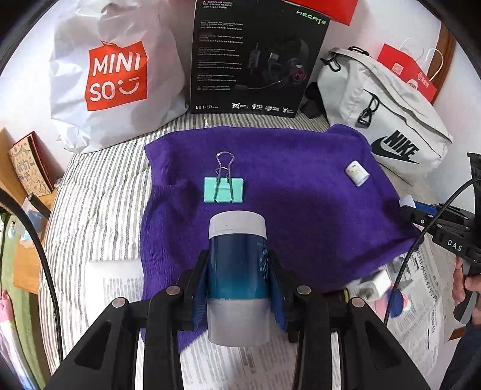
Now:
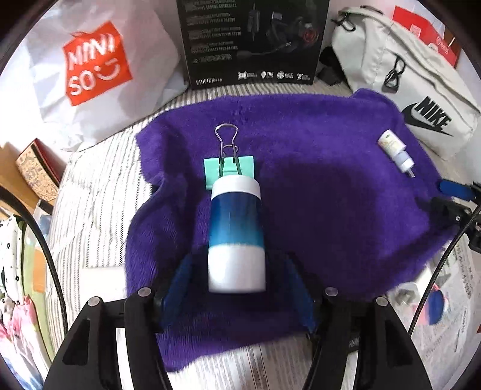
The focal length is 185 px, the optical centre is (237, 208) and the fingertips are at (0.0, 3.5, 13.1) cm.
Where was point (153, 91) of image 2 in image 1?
[160, 111]
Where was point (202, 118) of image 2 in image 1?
[203, 143]
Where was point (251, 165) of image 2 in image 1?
[241, 185]
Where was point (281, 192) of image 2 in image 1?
[264, 208]
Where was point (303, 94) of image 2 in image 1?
[285, 128]
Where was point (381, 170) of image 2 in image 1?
[346, 193]
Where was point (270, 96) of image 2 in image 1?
[258, 129]
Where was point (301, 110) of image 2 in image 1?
[282, 143]
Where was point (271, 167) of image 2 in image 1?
[256, 187]
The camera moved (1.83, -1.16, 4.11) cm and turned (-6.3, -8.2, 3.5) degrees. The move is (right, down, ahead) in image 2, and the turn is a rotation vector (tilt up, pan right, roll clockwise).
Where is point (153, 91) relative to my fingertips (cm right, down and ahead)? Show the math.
Match in image 1: (160, 111)
Lens distortion: too large to triangulate
Depth by eye ≈ 19.0 cm
Right of the camera ≈ -11.1 cm
Down from the camera ≈ -15.6 cm
Offset = (right, down, depth) - fingertips = (-11.1, -15.6, 19.0) - (0.0, 3.5, 13.1) = (-11.1, -19.1, 5.9) cm
Between the fingers? no
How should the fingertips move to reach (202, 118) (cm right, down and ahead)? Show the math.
Match in image 1: (203, 143)
Lens distortion: noticeable, but triangulation still works here
Corrected for the turn = (203, 143) rotated by (6.3, 8.2, -3.5) degrees = (224, 122)
Parallax in x = 224 - 202 = 22 px
Pixels from centre = 224 - 237 = -13 px
Depth = (focal length * move right - pixels from centre * move ahead) / parallax = (185 * 1.83 - (-13) * 4.11) / 22 = (338.55 - (-53.43)) / 22 = 391.98 / 22 = 17.8 cm
Right of the camera ≈ -3.7 cm
Down from the camera ≈ -9.6 cm
Offset = (right, down, depth) - fingertips = (-3.7, -9.6, 17.8) - (0.0, 3.5, 13.1) = (-3.7, -13.1, 4.7) cm
Between the fingers? no
